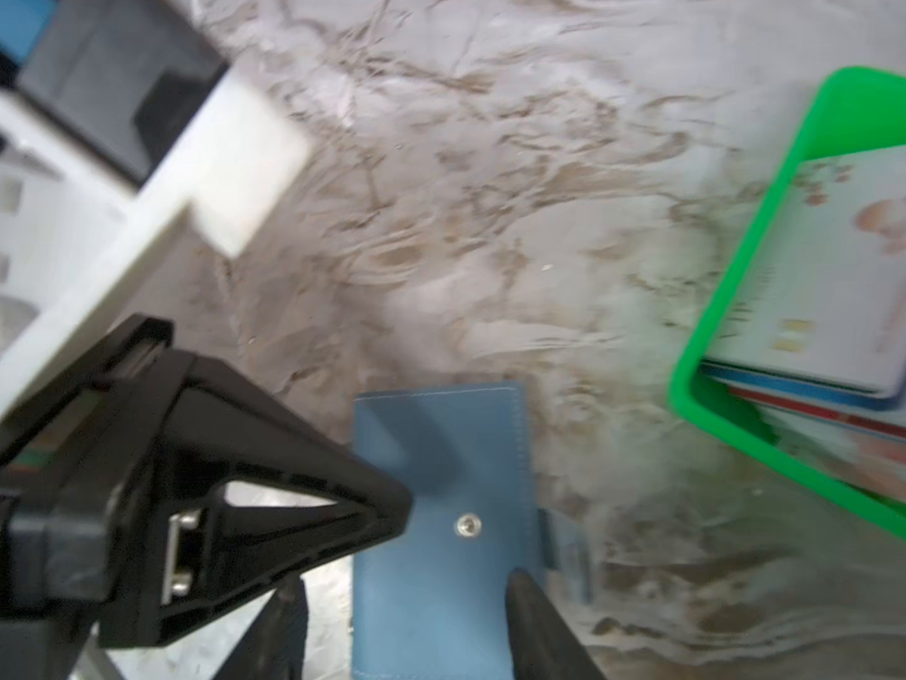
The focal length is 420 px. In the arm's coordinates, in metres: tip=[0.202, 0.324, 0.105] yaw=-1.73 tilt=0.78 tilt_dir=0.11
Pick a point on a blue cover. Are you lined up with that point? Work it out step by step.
Blue cover: pixel (448, 438)
Spot straight below the gripper: (463, 545)
Gap right in the picture ≈ -0.002 m
Gap up in the picture ≈ 0.040 m
Picture right, in the arm's axes = (cos(yaw), sin(yaw)) = (cos(-1.73), sin(-1.73)) = (-0.159, -0.987)
Picture up, in the arm's axes = (-sin(yaw), cos(yaw)) = (0.987, -0.159)
Move = gap right × picture right + gap up × picture up = -0.002 × (-0.159, -0.987) + 0.040 × (0.987, -0.159) = (0.040, -0.004) m
Goal = tip + move = (0.202, 0.324) + (0.040, -0.004) = (0.242, 0.320) m
Length of the move = √(0.040² + (-0.004)²) = 0.040 m
Lined up (within 0.02 m)? 0.040 ≥ 0.02, so no
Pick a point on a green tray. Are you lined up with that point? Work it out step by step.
Green tray: pixel (872, 107)
Spot straight below the gripper: (463, 545)
Gap right in the picture ≈ 0.153 m
Gap up in the picture ≈ 0.143 m
Picture right, in the arm's axes = (cos(yaw), sin(yaw)) = (cos(-1.73), sin(-1.73)) = (-0.159, -0.987)
Picture up, in the arm's axes = (-sin(yaw), cos(yaw)) = (0.987, -0.159)
Move = gap right × picture right + gap up × picture up = 0.153 × (-0.159, -0.987) + 0.143 × (0.987, -0.159) = (0.117, -0.174) m
Goal = tip + move = (0.202, 0.324) + (0.117, -0.174) = (0.319, 0.150) m
Length of the move = √(0.117² + (-0.174)²) = 0.210 m
Lined up (within 0.02 m)? 0.210 ≥ 0.02, so no
